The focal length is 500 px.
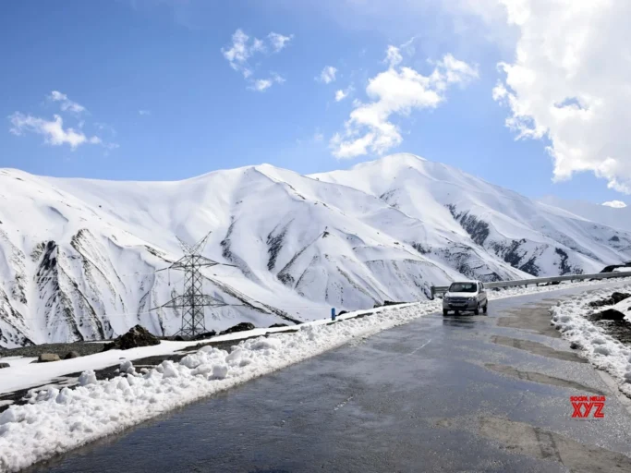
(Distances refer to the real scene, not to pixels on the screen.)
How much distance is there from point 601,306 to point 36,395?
89.5 ft

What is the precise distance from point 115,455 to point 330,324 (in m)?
14.6

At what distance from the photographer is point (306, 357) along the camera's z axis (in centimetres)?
1270

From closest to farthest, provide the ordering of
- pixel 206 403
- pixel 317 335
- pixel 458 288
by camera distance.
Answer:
1. pixel 206 403
2. pixel 317 335
3. pixel 458 288

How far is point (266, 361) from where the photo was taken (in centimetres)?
1167

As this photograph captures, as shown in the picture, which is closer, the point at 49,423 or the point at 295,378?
the point at 49,423

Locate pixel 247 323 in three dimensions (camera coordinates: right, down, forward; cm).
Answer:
(-377, 484, 2765)

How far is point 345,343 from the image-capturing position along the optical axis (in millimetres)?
15613

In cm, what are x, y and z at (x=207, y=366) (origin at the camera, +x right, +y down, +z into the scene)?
(-221, 266, 1026)

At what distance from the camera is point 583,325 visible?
17.3 meters

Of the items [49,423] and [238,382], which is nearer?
[49,423]

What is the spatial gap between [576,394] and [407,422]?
3.54 m

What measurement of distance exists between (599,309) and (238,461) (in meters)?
24.8

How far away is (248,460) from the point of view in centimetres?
566

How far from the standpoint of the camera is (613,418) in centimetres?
707

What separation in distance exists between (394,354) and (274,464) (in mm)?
8101

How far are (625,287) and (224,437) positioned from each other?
44771mm

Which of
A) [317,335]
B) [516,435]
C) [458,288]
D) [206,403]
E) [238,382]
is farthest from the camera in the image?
[458,288]

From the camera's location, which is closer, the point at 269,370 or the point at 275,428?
the point at 275,428

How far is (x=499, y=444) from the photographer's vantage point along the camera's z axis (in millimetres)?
6023

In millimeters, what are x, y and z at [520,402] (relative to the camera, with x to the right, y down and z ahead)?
(3305, 2676, 8014)

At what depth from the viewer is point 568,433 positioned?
6.49m

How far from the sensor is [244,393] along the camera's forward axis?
8944mm
